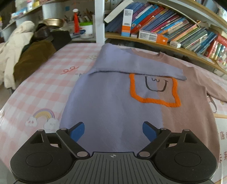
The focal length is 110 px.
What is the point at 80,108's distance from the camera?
20.3cm

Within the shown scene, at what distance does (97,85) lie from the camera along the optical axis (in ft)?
0.82

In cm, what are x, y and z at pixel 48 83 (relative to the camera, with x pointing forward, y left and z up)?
(26.8, 19.1, 4.3)

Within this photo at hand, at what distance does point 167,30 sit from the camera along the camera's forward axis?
0.41m

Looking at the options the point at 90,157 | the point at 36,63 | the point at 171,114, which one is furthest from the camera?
the point at 36,63

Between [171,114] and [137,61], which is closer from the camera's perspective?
[171,114]

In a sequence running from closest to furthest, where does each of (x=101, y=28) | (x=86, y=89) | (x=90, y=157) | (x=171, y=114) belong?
(x=90, y=157), (x=171, y=114), (x=86, y=89), (x=101, y=28)

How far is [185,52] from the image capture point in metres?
0.41

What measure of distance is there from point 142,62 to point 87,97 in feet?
0.69

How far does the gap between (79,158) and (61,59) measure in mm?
400

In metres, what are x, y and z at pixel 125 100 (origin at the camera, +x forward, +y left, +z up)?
(0.223, -0.023, -0.007)

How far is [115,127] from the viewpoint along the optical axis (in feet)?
0.59

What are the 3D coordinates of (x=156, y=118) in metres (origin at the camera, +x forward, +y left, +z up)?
(0.195, -0.083, -0.040)

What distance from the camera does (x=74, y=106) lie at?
0.21 metres

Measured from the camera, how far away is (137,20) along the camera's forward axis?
415mm

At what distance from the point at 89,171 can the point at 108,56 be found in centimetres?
32.6

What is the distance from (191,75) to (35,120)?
502 mm

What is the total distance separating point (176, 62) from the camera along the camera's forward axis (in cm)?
36.2

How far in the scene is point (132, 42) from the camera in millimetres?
560

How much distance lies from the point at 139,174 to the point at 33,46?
1.741ft

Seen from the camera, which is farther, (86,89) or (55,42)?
(55,42)

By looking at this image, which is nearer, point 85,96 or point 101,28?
point 85,96

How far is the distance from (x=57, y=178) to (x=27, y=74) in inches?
15.64
